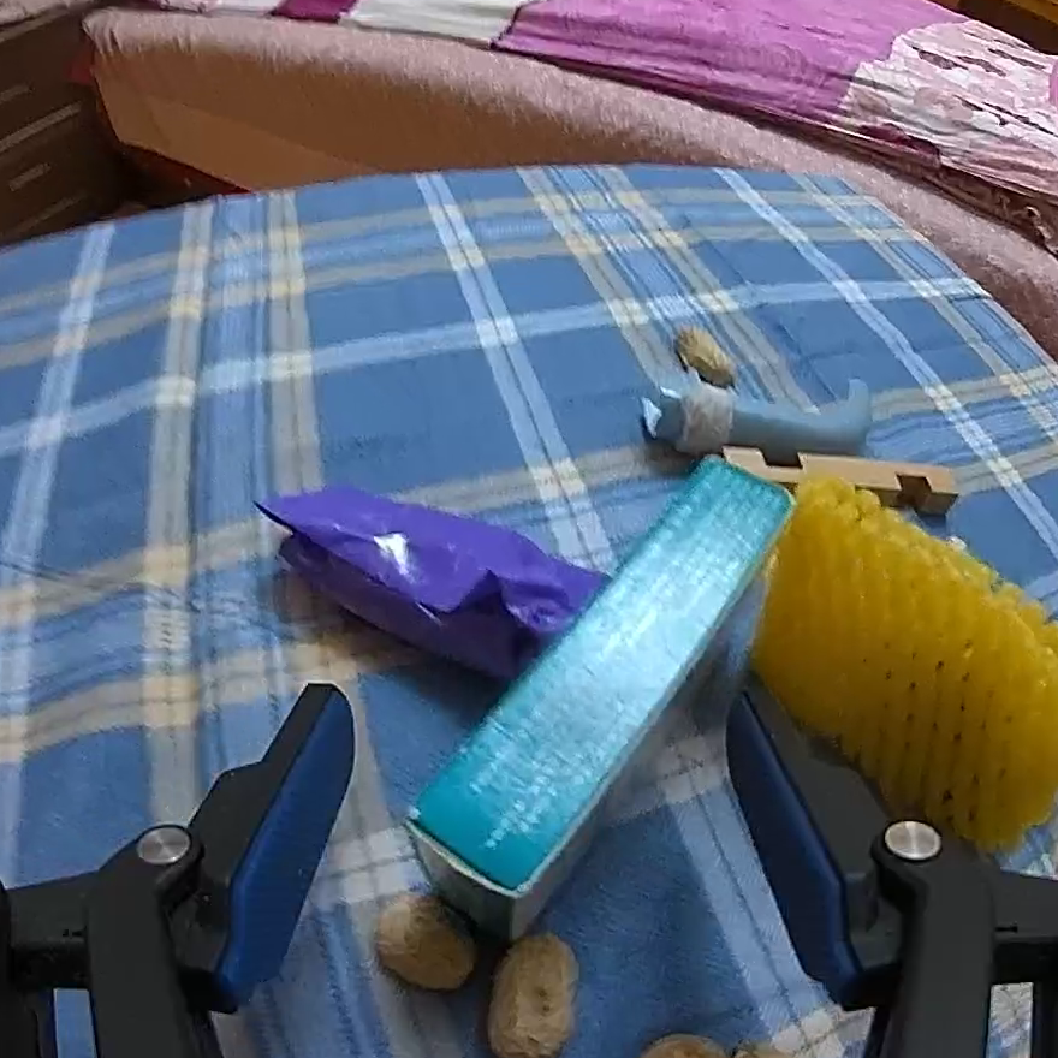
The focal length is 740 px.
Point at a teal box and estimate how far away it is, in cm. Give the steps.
Location: (607, 676)
Opposite edges: (553, 643), (659, 732)
Size in pixels = √((659 − 553)² + (732 − 643)²) = 138 px
True size ≈ 2.1 cm
Depth = focal length × true size / size in pixels = 740 × 2.1 / 138 = 11.3 cm
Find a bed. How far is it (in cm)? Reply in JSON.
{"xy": [679, 24], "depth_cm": 73.0}
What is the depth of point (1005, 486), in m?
0.217
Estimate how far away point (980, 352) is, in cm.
26.9
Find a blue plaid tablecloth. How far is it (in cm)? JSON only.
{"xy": [78, 457], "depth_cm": 18.8}
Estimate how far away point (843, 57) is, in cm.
65.6
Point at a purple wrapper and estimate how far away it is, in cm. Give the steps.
Location: (439, 577)
Opposite edges: (388, 634), (447, 512)
Size in pixels = √((447 − 388)² + (634 − 512)²) = 136 px
True size ≈ 2.9 cm
Depth = focal length × true size / size in pixels = 740 × 2.9 / 136 = 15.8 cm
